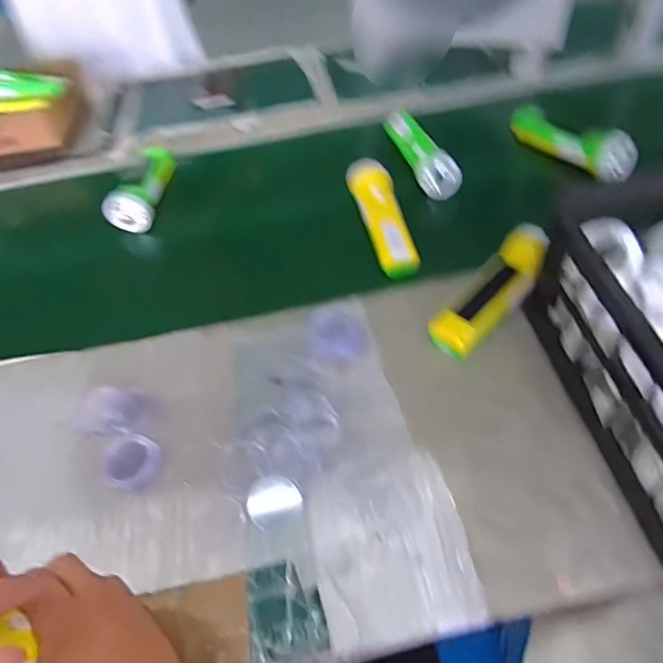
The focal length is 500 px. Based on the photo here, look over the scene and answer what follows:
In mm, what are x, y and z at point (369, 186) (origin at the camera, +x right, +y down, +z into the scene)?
(48, -185, 637)

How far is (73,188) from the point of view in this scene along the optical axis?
852 mm

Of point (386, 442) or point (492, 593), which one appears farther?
point (386, 442)

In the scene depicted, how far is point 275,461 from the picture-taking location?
441 mm

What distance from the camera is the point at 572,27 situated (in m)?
0.903

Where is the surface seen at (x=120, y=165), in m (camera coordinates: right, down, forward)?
(-0.355, -0.279, 0.839)

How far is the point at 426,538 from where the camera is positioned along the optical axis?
0.397 m

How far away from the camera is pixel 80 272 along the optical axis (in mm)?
890

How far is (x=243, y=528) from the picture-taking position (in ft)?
1.354

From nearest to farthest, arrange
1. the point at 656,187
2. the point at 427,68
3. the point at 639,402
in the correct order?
the point at 639,402
the point at 656,187
the point at 427,68

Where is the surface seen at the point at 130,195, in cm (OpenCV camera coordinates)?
(-27.3, -18.5, 67.6)

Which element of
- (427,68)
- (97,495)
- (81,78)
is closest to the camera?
(97,495)

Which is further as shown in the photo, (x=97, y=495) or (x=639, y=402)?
(x=97, y=495)

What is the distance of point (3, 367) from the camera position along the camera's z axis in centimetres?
54.7

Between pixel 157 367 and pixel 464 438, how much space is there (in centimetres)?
31.4

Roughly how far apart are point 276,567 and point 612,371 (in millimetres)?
310

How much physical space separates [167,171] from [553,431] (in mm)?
633

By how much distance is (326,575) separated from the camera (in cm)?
38.6

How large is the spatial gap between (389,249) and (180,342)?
0.260 m

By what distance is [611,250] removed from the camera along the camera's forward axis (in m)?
0.433

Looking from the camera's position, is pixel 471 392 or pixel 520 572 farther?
pixel 471 392

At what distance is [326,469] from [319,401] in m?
0.068

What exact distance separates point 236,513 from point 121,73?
3.020 ft
